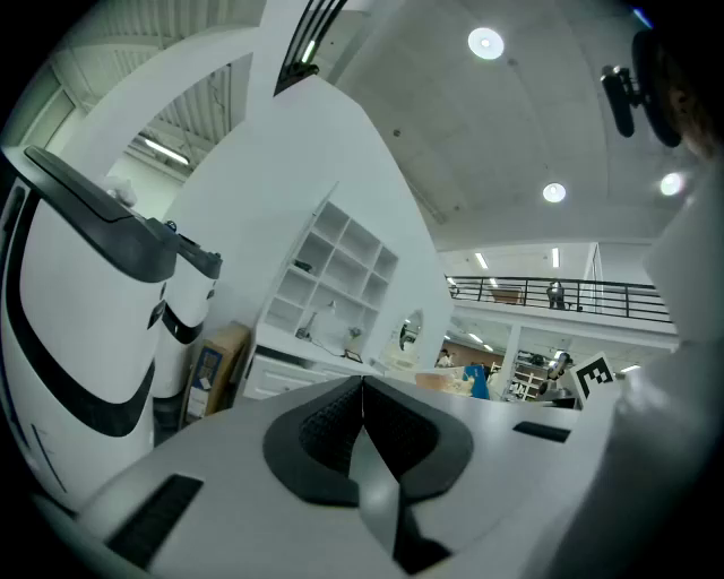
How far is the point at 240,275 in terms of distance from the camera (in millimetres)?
1239

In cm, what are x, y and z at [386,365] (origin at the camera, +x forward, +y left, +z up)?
(178.9, -30.4, -83.7)

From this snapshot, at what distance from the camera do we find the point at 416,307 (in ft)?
7.49

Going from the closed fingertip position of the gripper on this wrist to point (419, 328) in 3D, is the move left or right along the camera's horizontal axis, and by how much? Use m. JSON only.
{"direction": "right", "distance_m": 0.850}

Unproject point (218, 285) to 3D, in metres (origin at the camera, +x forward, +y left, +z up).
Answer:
(1.153, 1.125, 0.039)

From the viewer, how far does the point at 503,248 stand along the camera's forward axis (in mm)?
3932

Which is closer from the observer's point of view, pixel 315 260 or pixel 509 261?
pixel 315 260

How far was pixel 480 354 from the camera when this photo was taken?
5526 millimetres

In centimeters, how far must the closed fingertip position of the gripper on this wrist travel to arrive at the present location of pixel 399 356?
221.2

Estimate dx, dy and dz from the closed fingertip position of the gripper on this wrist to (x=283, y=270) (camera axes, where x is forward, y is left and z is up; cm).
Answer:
(109.5, 56.8, 19.9)

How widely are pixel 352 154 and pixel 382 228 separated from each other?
965mm

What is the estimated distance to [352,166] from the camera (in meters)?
1.69

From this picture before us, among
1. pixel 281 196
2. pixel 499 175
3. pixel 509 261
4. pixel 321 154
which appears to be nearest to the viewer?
pixel 281 196

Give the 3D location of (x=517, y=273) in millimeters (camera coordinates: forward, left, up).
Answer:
(4022, -4741, 518)

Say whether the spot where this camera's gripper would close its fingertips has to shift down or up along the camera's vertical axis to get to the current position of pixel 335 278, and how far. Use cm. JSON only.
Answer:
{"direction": "up", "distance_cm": 16.7}

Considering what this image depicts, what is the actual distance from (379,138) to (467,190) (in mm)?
3437

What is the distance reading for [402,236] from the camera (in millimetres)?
2094

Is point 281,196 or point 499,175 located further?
point 499,175

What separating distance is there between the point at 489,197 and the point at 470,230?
1.09 meters

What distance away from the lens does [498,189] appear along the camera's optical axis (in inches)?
132.57

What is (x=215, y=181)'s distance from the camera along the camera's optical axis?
1.05 meters

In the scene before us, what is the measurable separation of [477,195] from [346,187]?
14.111 feet

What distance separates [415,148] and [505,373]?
5.67 m

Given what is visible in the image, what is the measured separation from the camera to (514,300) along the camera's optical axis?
342.5cm

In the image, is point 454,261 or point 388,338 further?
point 454,261

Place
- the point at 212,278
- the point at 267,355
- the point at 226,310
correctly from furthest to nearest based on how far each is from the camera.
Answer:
the point at 226,310
the point at 267,355
the point at 212,278

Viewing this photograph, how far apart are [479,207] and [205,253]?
590.7cm
